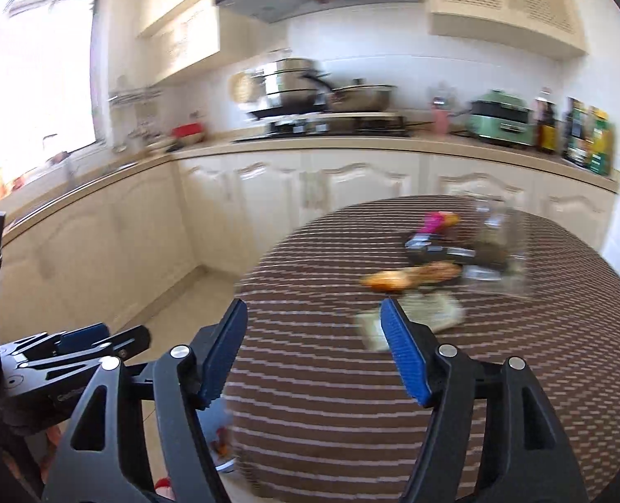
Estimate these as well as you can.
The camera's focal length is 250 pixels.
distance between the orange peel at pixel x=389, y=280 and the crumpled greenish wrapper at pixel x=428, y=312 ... 52 millimeters.
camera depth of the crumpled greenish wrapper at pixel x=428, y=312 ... 201 millimeters.
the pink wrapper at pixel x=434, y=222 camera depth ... 310 millimeters.
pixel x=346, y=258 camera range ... 298 millimeters.
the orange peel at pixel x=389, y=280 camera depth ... 238 millimeters.
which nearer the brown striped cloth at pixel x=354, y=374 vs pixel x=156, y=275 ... The brown striped cloth at pixel x=354, y=374.
